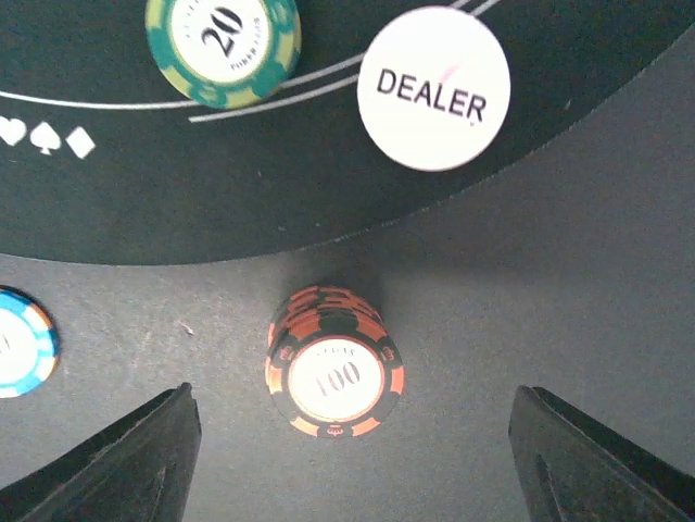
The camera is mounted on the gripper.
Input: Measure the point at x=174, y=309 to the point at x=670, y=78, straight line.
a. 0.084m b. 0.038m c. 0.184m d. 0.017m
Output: c.
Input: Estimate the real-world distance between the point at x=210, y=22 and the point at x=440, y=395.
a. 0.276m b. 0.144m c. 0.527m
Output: b.
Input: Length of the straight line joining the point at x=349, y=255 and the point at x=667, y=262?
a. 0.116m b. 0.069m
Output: a.
